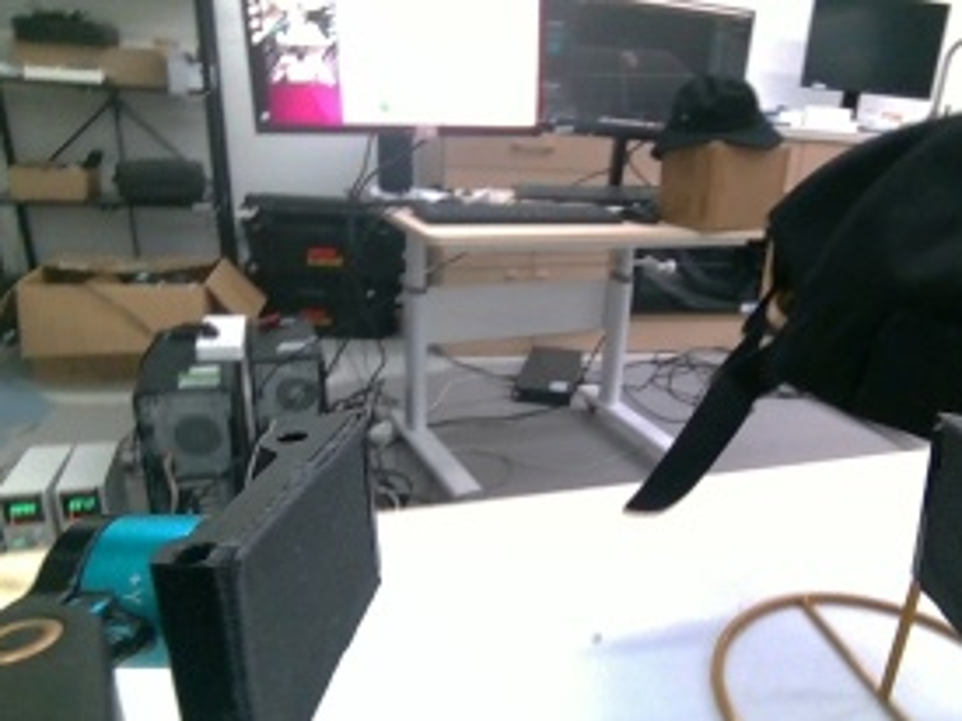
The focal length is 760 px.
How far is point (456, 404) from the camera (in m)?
2.313
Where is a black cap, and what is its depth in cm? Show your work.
Location: (715, 106)
Edges: (710, 74), (715, 137)
Apparent size = √((715 - 710)² + (137 - 74)²) = 63 px
Real size ≈ 13.4 cm
Distance from the camera = focal length · real size / apparent size = 760 · 13.4 / 63 = 161.7 cm
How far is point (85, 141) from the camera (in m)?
2.706
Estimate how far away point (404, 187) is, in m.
1.753
